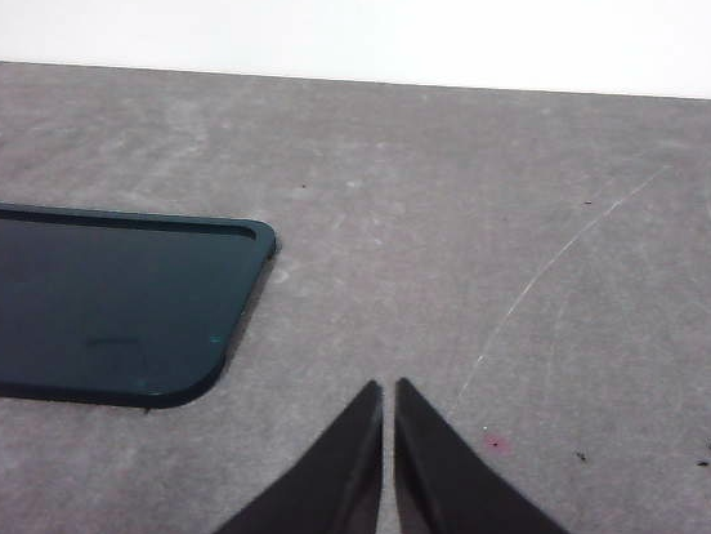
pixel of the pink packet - not in the image
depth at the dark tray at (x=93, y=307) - 33.1 cm
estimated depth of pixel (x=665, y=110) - 64.0 cm
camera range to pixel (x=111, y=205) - 43.4 cm
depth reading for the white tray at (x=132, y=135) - not in view
